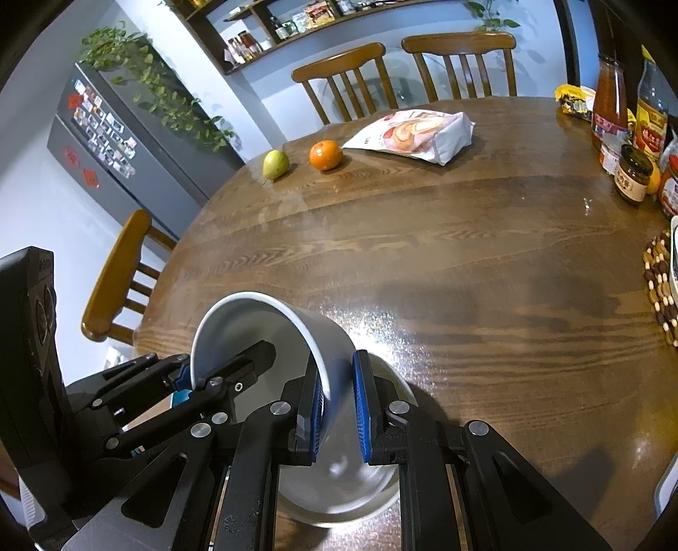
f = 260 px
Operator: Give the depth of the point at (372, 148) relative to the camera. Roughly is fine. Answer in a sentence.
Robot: I'd say 401 millimeters.
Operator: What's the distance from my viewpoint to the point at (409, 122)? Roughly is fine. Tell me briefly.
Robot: 340 millimeters.
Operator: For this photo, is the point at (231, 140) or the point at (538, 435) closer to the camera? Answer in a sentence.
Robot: The nearer one is the point at (538, 435).
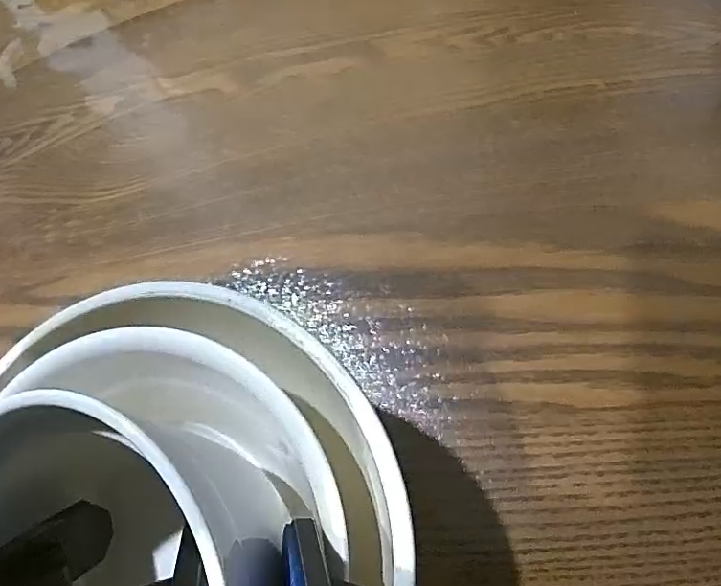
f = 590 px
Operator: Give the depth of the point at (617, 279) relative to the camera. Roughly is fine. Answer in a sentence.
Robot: I'd say 179 millimeters.
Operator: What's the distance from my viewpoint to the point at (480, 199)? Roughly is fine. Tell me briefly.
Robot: 203 millimeters.
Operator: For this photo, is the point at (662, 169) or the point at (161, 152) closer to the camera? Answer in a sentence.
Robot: The nearer one is the point at (662, 169).
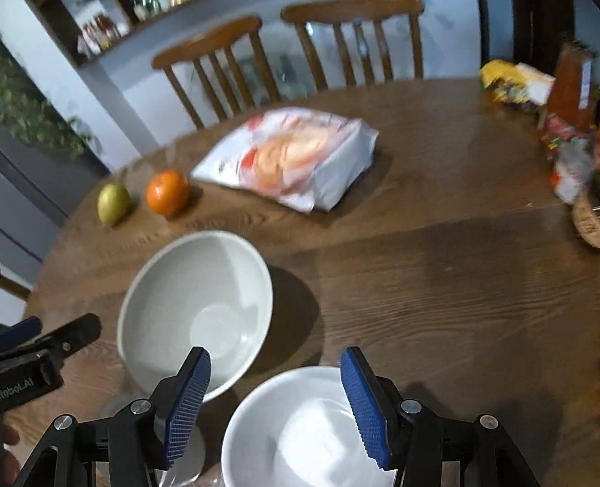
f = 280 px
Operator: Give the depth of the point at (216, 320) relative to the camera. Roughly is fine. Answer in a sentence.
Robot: I'd say 237 millimeters.
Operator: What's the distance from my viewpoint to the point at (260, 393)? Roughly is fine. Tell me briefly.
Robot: 152 millimeters.
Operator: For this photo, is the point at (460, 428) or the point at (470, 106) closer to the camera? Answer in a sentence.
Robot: The nearer one is the point at (460, 428).
